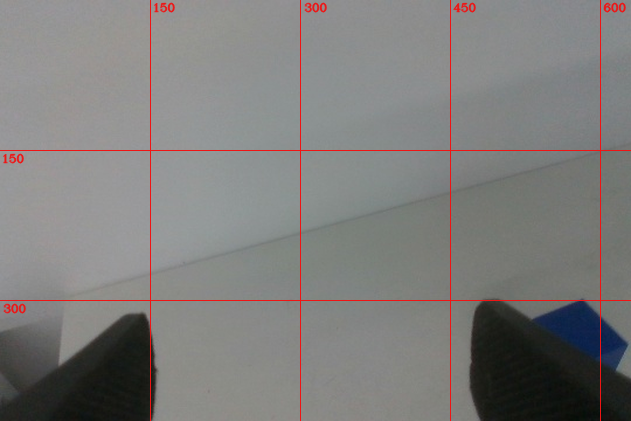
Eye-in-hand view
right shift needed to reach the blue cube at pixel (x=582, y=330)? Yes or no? Yes.
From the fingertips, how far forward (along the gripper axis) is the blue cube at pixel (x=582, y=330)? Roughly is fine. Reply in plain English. Close to 11 inches.
